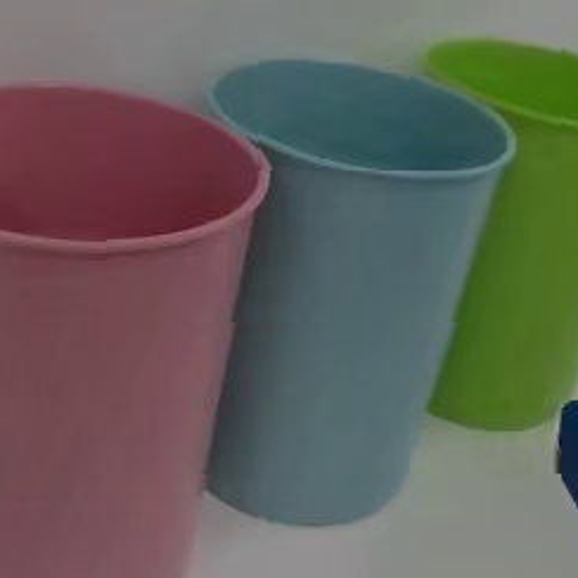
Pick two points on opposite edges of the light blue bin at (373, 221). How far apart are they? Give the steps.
Real span ≈ 26.3 cm
Edges: (359, 518), (362, 67)
Span in pixels = √((362 - 359)² + (518 - 67)²) = 451 px
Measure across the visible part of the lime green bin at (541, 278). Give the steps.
Real span ≈ 25.3 cm
Edges: (551, 50), (551, 415)
Span in pixels = 415 - 50 = 365 px
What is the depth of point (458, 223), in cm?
45.8
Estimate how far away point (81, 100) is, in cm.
46.8
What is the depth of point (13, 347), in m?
0.354
